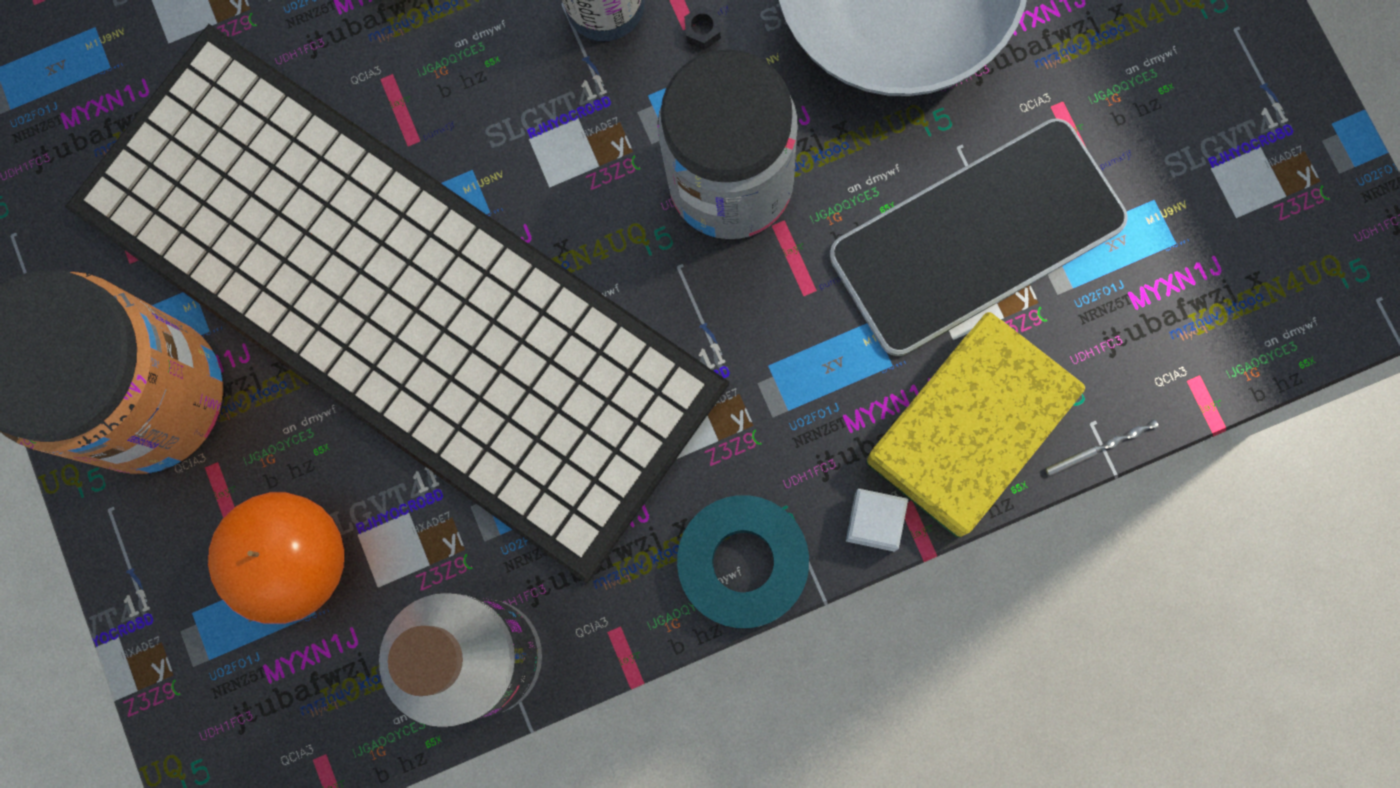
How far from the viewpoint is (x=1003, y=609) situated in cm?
145.5

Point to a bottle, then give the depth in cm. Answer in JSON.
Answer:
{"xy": [458, 659], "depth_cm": 63.6}

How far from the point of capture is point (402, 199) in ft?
2.630

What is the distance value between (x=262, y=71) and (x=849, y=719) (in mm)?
888

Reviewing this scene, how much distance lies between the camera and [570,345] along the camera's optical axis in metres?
0.784

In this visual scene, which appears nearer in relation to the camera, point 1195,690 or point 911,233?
point 911,233

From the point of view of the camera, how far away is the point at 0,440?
152.6cm

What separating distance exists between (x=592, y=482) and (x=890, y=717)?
0.760 m

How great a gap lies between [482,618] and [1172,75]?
0.476m

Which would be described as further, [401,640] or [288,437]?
[288,437]

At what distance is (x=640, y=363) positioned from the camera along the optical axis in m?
0.781

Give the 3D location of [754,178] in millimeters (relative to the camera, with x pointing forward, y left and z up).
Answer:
(715, -26, 105)

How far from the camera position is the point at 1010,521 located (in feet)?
2.547

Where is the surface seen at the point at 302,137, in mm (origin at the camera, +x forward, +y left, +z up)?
(810, 219, 141)

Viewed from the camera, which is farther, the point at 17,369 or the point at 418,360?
the point at 418,360

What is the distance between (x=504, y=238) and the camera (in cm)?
79.9

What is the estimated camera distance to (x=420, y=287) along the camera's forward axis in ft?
2.602

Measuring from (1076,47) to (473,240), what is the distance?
35.0cm

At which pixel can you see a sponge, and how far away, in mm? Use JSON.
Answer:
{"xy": [975, 425], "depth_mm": 752}
